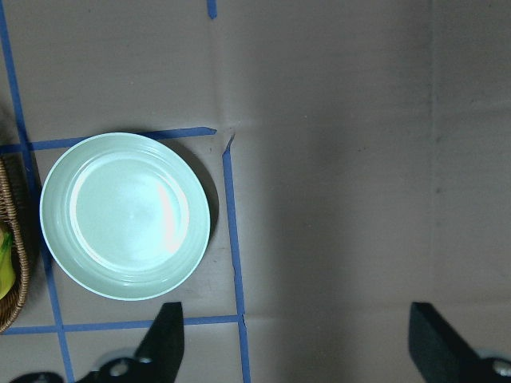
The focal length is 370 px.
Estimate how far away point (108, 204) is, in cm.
44.2
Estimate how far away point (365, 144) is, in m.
0.43
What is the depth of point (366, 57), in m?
0.41
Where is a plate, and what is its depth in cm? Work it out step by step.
Pixel: (124, 211)
Endpoints: (40, 216), (209, 216)
Size in pixels = 209 - 40 = 169 px
Real size ≈ 19.4 cm
Depth = focal length × real size / size in pixels = 370 × 19.4 / 169 = 42.5 cm
